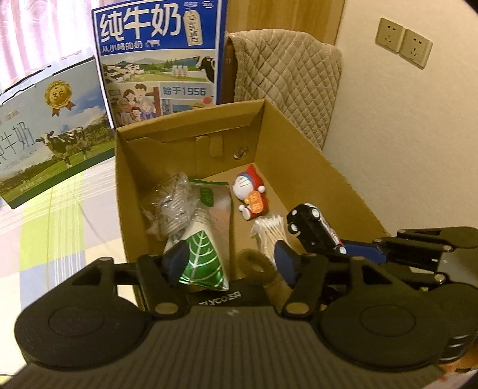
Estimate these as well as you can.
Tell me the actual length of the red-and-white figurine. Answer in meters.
Around 0.068 m, longest side.

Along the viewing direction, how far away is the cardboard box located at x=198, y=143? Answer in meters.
Depth: 0.312 m.

